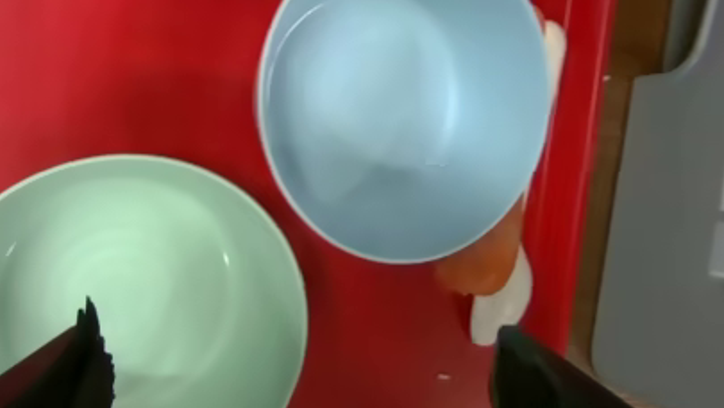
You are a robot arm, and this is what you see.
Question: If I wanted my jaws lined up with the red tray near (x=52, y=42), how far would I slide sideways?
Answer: Left by 8.9 centimeters.

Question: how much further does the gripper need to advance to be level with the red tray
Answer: 13.5 centimeters.

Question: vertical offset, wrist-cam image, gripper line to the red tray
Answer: Up by 1.6 centimeters.

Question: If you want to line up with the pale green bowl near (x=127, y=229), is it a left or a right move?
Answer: Left.

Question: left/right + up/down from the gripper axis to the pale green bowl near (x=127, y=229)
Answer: Left by 6.5 centimeters / down by 5.2 centimeters.

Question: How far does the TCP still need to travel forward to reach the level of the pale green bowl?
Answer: 11.5 centimeters.

